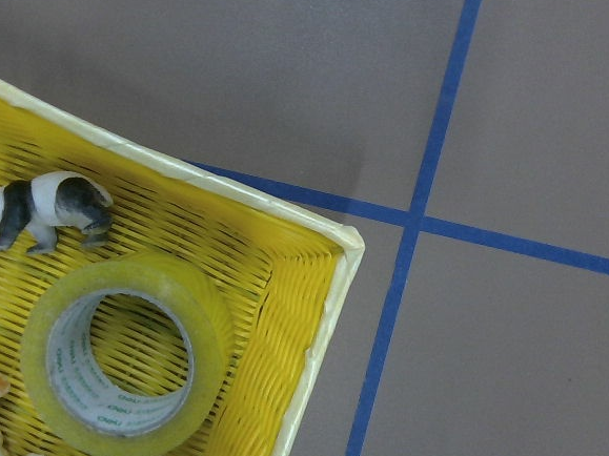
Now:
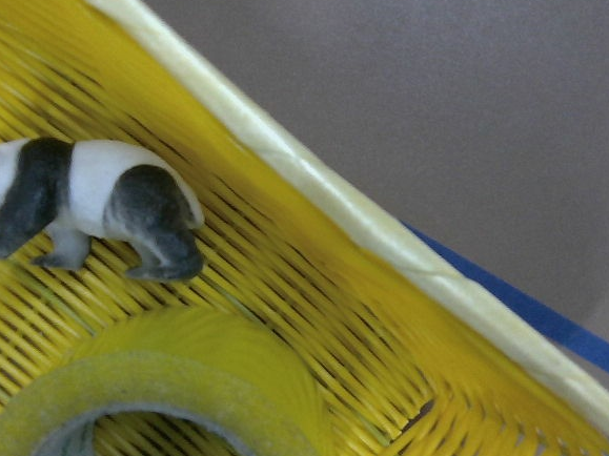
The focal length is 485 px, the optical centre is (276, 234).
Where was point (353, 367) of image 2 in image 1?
[228, 261]
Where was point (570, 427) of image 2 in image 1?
[302, 234]
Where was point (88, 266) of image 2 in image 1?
[61, 250]
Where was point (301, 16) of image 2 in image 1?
[138, 75]
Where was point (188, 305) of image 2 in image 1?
[122, 254]
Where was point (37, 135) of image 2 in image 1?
[10, 182]
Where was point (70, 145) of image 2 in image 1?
[29, 181]
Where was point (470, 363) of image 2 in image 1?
[257, 223]
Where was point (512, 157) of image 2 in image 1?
[281, 115]
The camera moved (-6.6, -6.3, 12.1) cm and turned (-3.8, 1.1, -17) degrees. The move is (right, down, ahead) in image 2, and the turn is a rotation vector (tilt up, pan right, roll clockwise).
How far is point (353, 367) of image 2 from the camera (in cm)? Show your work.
Same point in image 1: (228, 261)
Lens distortion: small
With the camera's turn undone = (228, 261) rotated by (3.8, -1.1, 17) degrees = (218, 213)
Shift in y = 213 - 367 = -154 px
Pixels from centre = 213 - 234 = -21 px
Depth = (focal length * move down - pixels from centre * move ahead) / shift = (485 * (-6.3) - (-21) * 12.1) / (-154) = (-3055.5 - (-254.1)) / (-154) = -2801.4 / (-154) = 18.2 cm
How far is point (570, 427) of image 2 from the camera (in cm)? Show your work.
Same point in image 1: (302, 234)
Lens distortion: small
With the camera's turn undone = (302, 234) rotated by (3.8, -1.1, 17) degrees = (296, 209)
Shift in x = 296 - 570 = -274 px
Pixels from centre = 296 - 276 = 20 px
Depth = (focal length * move right - pixels from centre * move ahead) / shift = (485 * (-6.6) - 20 * 12.1) / (-274) = (-3201 - 242) / (-274) = -3443 / (-274) = 12.6 cm
